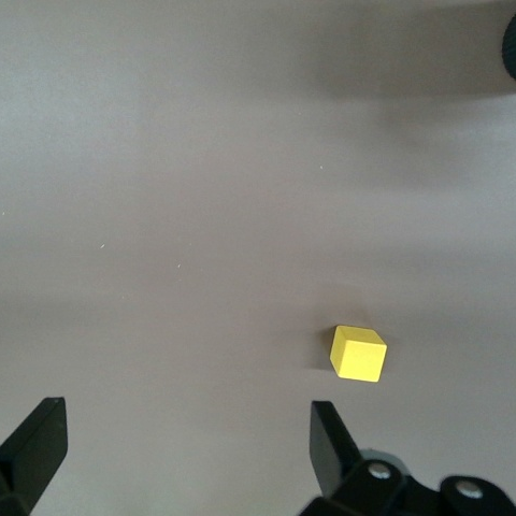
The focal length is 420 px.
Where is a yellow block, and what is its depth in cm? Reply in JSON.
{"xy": [359, 349], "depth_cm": 49.1}
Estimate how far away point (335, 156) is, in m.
0.486
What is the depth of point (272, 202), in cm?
50.2
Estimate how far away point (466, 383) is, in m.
0.545
